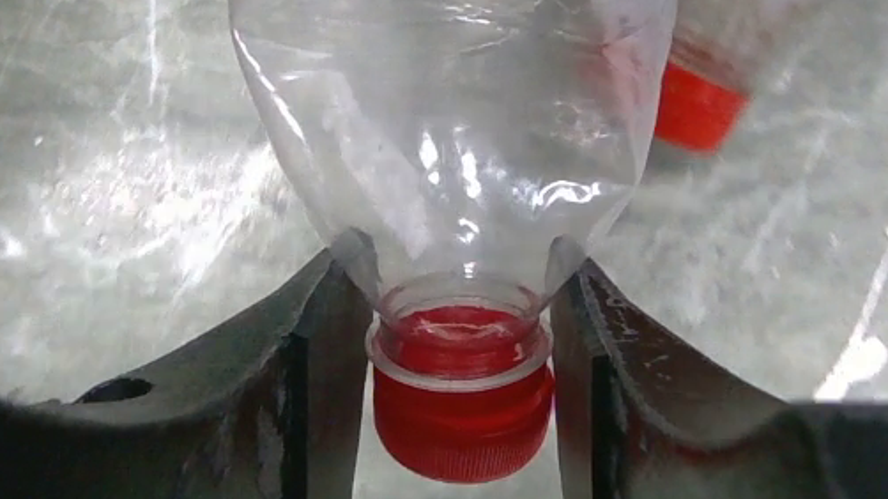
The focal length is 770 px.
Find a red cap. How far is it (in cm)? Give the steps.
Pixel: (699, 107)
Endpoints: (675, 145), (708, 80)
Size in pixels = sqrt((708 - 675)**2 + (145 - 80)**2) = 73 px
Real size ~ 1.7 cm
Distance = focal length * real size / size in pixels = 770 * 1.7 / 73 = 17.9 cm
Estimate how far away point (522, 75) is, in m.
0.112
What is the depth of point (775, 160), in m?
0.215
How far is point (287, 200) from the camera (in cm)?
20.5
